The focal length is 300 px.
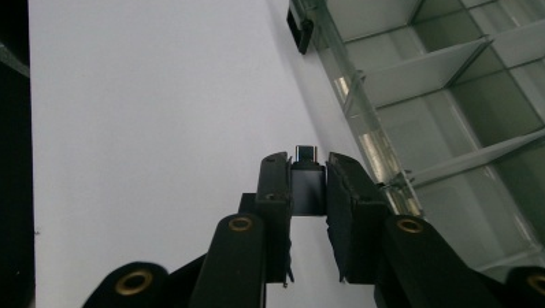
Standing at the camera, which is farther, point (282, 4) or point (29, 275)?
point (282, 4)

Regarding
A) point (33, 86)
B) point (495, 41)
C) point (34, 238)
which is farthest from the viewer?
point (33, 86)

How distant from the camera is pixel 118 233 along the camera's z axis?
0.515 ft

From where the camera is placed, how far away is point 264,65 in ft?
0.608

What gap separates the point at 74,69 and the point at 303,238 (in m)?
0.179

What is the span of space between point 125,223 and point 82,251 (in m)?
0.025

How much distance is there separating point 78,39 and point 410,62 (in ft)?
0.679

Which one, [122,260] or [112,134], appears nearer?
[122,260]

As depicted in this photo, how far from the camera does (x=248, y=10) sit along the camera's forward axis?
20.1cm

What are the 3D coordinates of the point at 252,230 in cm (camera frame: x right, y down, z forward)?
(-0.4, 1.7, 6.5)

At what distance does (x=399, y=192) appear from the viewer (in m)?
0.120

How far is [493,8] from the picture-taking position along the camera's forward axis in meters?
0.188

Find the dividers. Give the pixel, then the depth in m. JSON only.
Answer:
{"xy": [426, 69], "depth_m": 0.142}

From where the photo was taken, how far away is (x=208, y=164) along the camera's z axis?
0.545 ft

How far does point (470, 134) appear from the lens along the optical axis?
0.527 ft

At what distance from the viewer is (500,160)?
0.147 meters

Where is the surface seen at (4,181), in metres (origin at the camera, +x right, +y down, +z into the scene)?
(-0.153, 0.016, 0.171)

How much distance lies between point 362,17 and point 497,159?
0.342 ft
